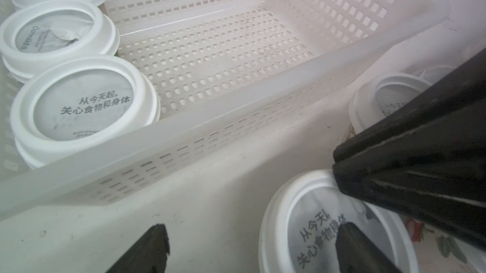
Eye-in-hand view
**distance from fingertips to the white basket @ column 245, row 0? Tell me briefly.**
Distance is 305 millimetres.

